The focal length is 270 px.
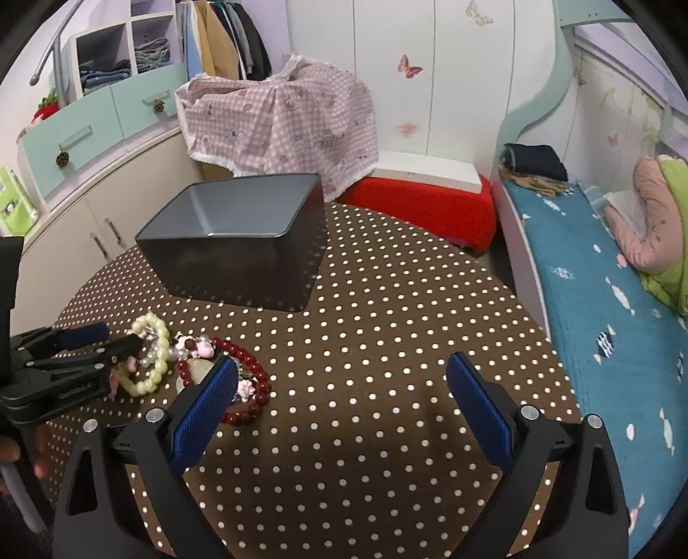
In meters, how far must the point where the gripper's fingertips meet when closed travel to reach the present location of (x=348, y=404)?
0.037

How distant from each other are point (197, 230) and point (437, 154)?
1455 mm

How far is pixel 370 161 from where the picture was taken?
1151 mm

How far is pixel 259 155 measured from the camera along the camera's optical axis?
28.81 inches

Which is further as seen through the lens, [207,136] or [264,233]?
[207,136]

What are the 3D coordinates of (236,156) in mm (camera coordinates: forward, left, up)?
(760, 337, 431)

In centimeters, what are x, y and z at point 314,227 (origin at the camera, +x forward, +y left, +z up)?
(20.6, 1.9, 4.7)

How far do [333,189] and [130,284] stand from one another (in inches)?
35.00

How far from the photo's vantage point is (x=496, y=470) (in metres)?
0.105

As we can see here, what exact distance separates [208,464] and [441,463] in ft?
0.442

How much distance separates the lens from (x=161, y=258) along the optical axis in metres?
0.179

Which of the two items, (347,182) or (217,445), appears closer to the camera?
(217,445)

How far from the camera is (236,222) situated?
0.162 metres

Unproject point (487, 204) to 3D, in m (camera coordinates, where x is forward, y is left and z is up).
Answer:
(1.028, -0.672, 0.371)

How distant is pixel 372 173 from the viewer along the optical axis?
3.829 feet

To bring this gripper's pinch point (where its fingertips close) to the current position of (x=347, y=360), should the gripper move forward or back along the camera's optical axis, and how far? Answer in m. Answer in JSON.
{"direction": "forward", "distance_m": 0.038}

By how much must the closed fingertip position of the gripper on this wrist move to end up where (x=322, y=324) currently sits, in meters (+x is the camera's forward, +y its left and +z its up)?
(0.059, 0.012, 0.010)

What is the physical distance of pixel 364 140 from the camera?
110.8cm

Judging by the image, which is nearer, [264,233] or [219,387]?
[219,387]

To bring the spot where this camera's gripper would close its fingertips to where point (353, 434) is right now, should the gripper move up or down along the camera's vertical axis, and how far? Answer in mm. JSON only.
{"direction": "down", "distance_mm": 47}

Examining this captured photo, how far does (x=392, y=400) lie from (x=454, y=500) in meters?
0.074

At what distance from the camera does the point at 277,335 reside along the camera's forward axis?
18.3cm

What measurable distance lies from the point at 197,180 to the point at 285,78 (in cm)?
69.5

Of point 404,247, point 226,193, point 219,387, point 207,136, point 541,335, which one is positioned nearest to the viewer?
point 219,387

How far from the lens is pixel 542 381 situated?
5.39 inches

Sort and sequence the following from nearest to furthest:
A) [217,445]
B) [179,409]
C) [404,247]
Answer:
[179,409] → [217,445] → [404,247]

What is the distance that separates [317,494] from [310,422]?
0.144 ft
